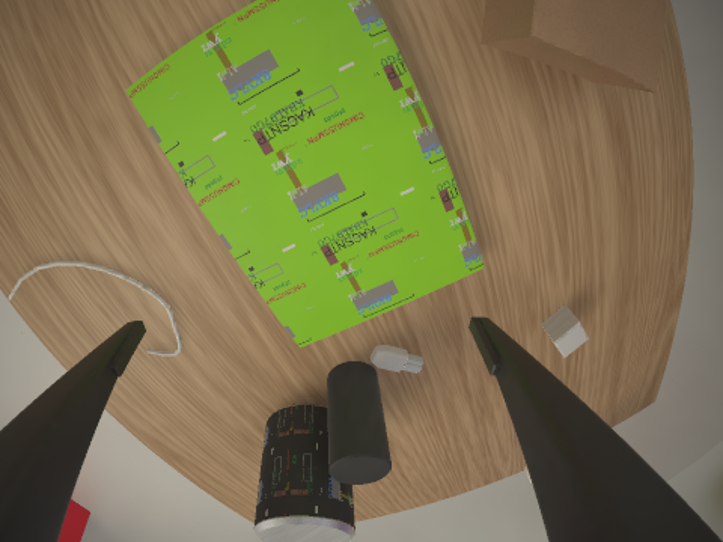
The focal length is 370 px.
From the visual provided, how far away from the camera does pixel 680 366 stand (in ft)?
4.895

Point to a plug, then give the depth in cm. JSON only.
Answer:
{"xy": [395, 359], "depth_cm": 26.2}

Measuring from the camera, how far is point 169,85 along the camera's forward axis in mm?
156

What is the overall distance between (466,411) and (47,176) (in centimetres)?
39.3

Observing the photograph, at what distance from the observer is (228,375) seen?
0.895ft

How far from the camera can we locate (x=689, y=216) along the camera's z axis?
24.1 cm

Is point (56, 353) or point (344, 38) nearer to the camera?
point (344, 38)

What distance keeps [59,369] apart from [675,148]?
178.9 cm

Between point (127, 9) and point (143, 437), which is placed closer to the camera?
point (127, 9)

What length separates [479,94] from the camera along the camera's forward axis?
0.614ft

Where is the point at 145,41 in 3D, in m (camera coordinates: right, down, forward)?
(-0.117, -0.128, 0.152)

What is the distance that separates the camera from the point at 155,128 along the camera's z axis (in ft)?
0.545

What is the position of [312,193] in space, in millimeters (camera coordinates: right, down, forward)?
(-26, -42, 195)

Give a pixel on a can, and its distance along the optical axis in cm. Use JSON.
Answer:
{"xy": [300, 481], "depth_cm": 22.6}

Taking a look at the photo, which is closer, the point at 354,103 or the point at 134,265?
the point at 354,103

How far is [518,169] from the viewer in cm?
21.1

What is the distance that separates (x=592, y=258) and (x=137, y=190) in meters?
0.325

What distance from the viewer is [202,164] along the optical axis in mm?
180

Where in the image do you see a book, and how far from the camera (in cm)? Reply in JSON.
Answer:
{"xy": [312, 161], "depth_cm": 18.6}

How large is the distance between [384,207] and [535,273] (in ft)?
0.426

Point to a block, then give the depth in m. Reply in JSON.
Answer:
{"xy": [565, 330], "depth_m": 0.252}

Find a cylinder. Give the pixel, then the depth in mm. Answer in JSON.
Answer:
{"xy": [356, 425], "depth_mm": 220}
